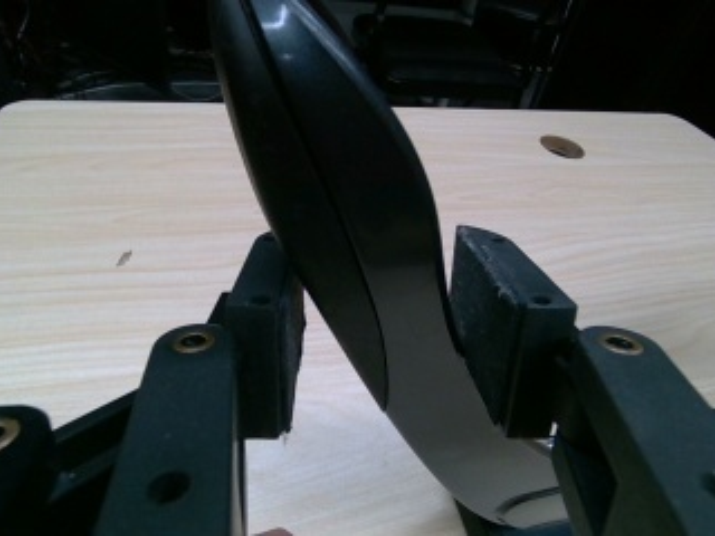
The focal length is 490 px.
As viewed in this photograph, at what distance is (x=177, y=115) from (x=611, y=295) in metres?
0.41

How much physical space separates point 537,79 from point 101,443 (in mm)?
1650

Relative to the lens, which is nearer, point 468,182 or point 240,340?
point 240,340

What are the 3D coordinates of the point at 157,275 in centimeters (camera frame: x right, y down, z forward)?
(-12.9, 0.5, 30.8)

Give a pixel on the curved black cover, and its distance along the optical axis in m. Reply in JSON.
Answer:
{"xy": [340, 202], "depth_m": 0.075}

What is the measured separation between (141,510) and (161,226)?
0.32 m

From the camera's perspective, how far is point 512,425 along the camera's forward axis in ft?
0.28

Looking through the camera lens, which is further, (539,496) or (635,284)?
(635,284)

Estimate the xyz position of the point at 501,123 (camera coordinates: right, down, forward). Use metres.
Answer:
(0.164, -0.164, 0.555)

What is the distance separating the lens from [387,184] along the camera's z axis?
75 mm

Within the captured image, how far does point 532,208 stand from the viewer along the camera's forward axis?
1.437 feet

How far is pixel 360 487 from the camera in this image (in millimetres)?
234

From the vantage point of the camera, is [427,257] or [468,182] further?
[468,182]

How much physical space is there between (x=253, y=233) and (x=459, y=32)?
4.372ft

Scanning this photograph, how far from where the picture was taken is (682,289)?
0.39 m

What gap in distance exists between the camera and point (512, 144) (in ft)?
1.72

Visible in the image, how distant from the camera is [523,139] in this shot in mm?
536

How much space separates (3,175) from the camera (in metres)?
0.35
